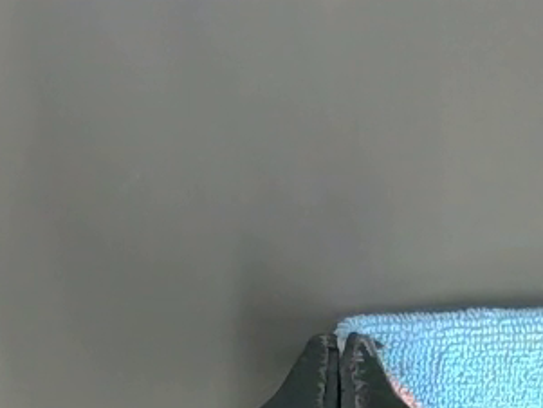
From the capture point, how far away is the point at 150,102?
144 mm

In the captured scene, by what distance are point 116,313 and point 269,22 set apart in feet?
0.218

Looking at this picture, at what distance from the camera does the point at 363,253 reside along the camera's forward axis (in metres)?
0.151

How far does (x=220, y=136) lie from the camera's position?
5.75 inches

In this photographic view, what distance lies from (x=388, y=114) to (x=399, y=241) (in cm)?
2.7

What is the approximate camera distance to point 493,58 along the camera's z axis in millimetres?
157

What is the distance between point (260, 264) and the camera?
0.147 metres

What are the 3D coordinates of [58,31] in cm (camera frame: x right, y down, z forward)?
(-4.0, -3.3, 14.1)

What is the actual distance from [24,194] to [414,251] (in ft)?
0.263

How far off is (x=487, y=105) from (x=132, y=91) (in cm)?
7.6

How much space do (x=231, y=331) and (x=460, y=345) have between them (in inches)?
2.01

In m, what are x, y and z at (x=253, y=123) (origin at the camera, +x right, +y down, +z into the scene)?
(-0.003, -0.016, 0.147)

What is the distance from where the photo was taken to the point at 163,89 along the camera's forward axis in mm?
144

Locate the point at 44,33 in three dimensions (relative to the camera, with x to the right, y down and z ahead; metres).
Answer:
(-0.043, -0.032, 0.141)

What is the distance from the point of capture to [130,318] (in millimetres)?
143

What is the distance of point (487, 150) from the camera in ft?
0.512

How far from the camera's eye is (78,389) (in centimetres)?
14.1
